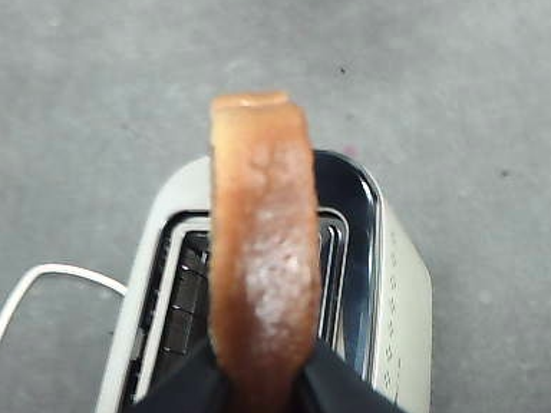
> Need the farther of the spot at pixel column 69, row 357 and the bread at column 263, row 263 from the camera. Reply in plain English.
Of the spot at pixel column 69, row 357 and the bread at column 263, row 263, the one sitting further away is the spot at pixel column 69, row 357.
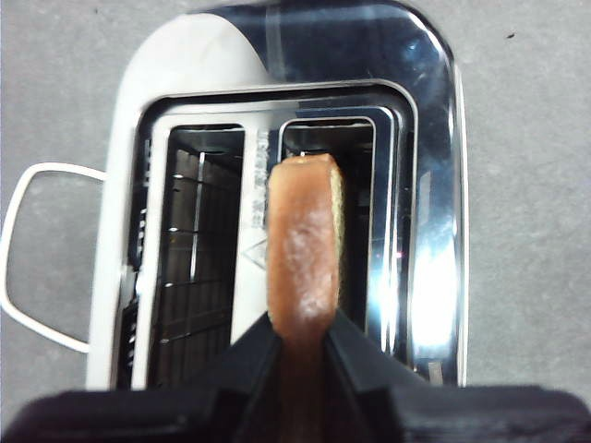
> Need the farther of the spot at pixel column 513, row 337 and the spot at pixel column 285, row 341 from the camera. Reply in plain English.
Of the spot at pixel column 513, row 337 and the spot at pixel column 285, row 341, the one sitting further away is the spot at pixel column 513, row 337.
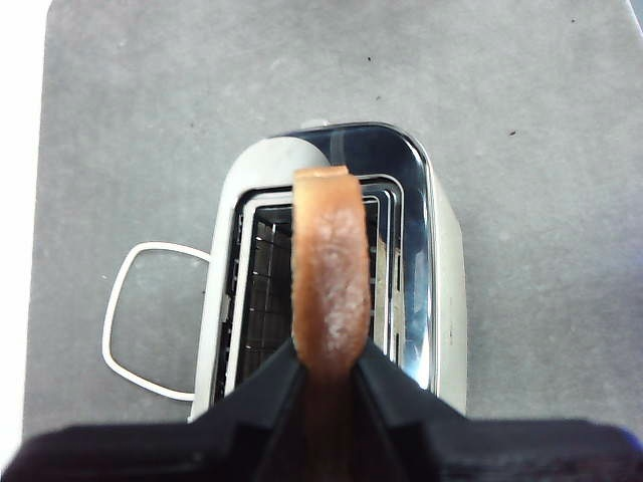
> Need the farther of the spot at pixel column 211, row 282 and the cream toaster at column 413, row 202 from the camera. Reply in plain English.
Of the spot at pixel column 211, row 282 and the cream toaster at column 413, row 202, the one sitting further away is the spot at pixel column 211, row 282.
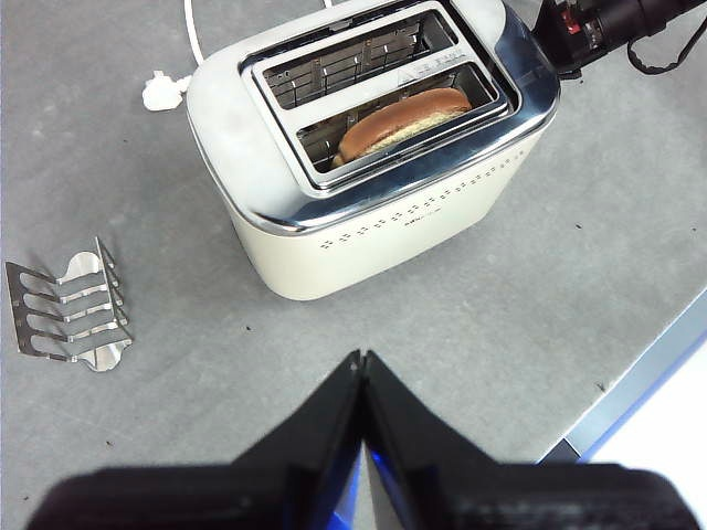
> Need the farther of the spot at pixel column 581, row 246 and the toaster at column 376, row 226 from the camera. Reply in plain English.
Of the spot at pixel column 581, row 246 and the toaster at column 376, row 226, the one sitting further away is the spot at pixel column 581, row 246.
